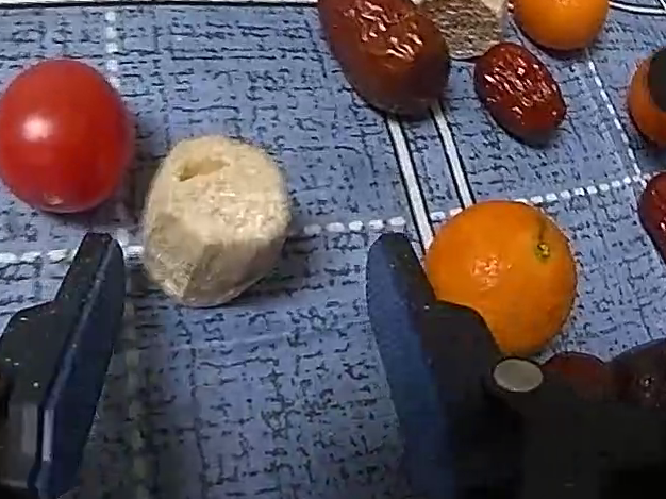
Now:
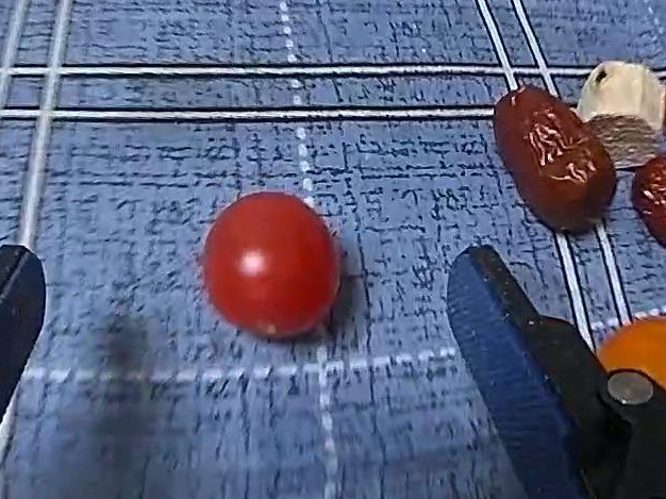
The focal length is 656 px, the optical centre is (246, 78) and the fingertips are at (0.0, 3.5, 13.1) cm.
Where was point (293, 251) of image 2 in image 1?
[80, 126]
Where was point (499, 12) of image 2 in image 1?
out of view
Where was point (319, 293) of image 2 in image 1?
[110, 168]
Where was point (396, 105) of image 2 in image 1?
out of view
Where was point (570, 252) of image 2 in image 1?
[404, 139]
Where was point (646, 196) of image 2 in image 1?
[488, 81]
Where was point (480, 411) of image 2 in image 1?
[303, 307]
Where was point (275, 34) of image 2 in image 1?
out of view
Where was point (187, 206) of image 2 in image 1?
out of view
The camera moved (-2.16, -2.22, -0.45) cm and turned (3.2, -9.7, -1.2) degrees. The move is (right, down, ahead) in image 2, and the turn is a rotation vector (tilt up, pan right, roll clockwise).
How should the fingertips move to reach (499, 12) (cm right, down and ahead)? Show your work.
Same point in image 1: out of view, so can't triangulate
Estimated depth ≈ 21.9 cm
Right of the camera ≈ 8.9 cm
Down from the camera ≈ -2.3 cm
Offset = (right, down, depth) - fingertips = (8.9, -2.3, 21.9) - (0.0, 3.5, 13.1) = (8.9, -5.8, 8.8) cm
Is that point where the fingertips would close? no
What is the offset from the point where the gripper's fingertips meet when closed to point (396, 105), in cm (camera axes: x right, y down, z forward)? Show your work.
Same point in image 1: out of view, so can't triangulate
Estimated depth ≈ 19.0 cm
Right of the camera = (x - centre x) × depth / focal length = (396 - 246) × 19.0 / 656 = 4.3 cm
Down from the camera = (y - centre y) × depth / focal length = (105 - 78) × 19.0 / 656 = 0.8 cm
Offset = (right, down, depth) - fingertips = (4.3, 0.8, 19.0) - (0.0, 3.5, 13.1) = (4.3, -2.7, 5.9) cm
Is that point where the fingertips would close? no
